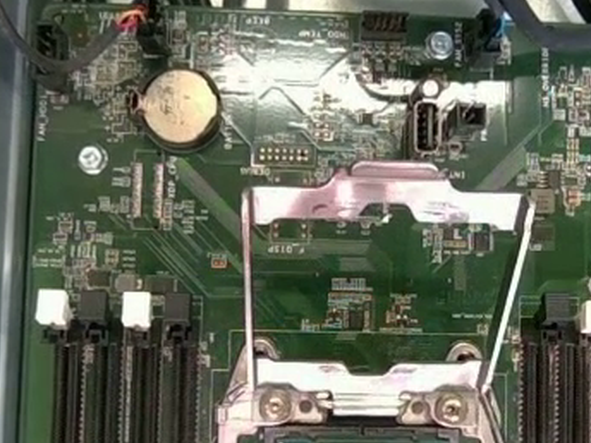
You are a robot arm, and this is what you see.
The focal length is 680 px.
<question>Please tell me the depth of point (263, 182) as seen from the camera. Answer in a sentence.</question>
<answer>Seen from the camera, point (263, 182) lies at a depth of 18.8 centimeters.</answer>
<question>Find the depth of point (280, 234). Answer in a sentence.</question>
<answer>The picture puts point (280, 234) at a depth of 18.6 centimeters.</answer>
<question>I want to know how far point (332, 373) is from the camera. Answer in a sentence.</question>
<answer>Point (332, 373) sits 17.2 centimeters from the camera.</answer>
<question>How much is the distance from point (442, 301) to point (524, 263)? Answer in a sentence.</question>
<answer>The straight-line distance between point (442, 301) and point (524, 263) is 2.5 centimeters.</answer>
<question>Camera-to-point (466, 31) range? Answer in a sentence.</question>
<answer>In this image, the depth of point (466, 31) is roughly 19.4 centimeters.</answer>
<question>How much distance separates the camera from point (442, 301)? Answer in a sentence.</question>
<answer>Along the camera's viewing axis, point (442, 301) is 18.4 centimeters out.</answer>
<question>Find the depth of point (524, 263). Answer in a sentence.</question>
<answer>The camera's distance to point (524, 263) comes out to 18.5 centimeters.</answer>
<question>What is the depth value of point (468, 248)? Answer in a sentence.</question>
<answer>In this image, the depth of point (468, 248) is roughly 18.6 centimeters.</answer>
